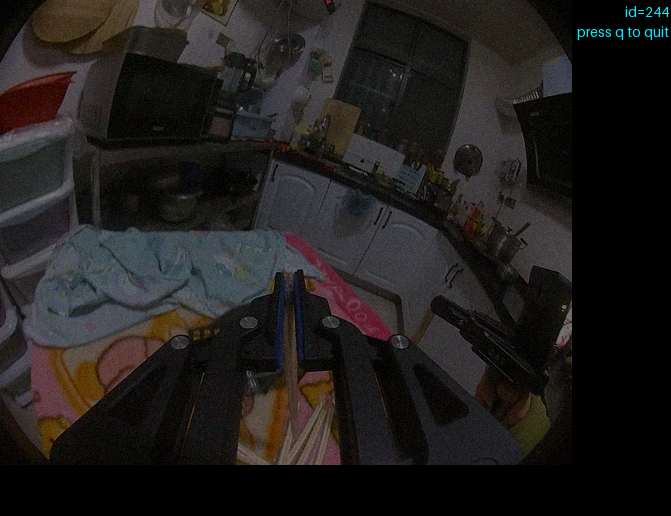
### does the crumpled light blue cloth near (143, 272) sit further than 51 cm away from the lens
no

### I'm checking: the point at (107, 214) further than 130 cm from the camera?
no

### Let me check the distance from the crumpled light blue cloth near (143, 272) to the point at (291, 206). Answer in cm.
The distance is about 125.0 cm.

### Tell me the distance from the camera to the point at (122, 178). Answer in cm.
It's about 79.7 cm away.

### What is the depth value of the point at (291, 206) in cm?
Roughly 155.0 cm.

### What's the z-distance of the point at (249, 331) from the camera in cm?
It's 7.4 cm away.

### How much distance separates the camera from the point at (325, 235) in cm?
Depth: 154.0 cm.

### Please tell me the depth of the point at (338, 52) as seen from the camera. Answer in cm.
The camera is 150.9 cm from the point at (338, 52).

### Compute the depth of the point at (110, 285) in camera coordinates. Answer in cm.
It's about 31.5 cm away.

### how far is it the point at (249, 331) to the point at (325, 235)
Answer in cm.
Around 149.5 cm.

